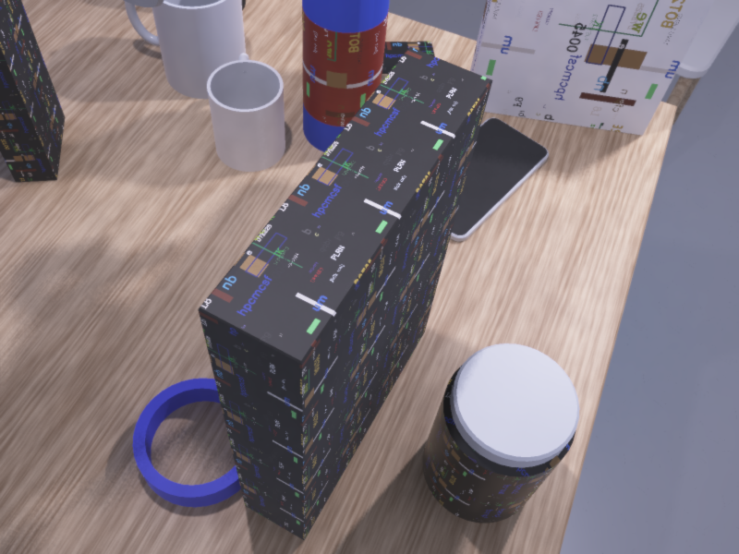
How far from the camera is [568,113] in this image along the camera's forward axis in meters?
0.781

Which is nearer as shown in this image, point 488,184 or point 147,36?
point 488,184

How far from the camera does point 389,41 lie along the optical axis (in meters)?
0.851

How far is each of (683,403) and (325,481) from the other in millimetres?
1341

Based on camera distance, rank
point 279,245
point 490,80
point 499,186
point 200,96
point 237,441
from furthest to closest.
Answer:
1. point 200,96
2. point 499,186
3. point 237,441
4. point 490,80
5. point 279,245

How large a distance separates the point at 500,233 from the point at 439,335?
5.22 inches

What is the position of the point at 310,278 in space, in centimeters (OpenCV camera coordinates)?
(-2.6, 0.1, 32.1)

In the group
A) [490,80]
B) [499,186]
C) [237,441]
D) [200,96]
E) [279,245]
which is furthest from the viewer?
[200,96]

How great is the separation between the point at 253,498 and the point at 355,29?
1.269 ft

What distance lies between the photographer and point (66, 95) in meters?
0.766

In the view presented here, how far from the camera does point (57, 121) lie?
0.719m

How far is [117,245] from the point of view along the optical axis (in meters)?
0.665

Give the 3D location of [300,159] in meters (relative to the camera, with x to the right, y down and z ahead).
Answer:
(-0.070, -0.119, 0.739)

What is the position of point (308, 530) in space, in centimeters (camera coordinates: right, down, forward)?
(-4.4, 18.3, 52.6)

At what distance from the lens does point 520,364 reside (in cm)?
47.8

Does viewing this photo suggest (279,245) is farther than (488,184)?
No

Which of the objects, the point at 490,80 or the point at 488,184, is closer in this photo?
the point at 490,80

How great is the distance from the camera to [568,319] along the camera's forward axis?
655 mm

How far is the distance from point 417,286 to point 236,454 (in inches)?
6.24

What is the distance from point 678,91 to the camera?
1.603 m

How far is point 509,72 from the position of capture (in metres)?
0.748

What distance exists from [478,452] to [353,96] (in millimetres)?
369
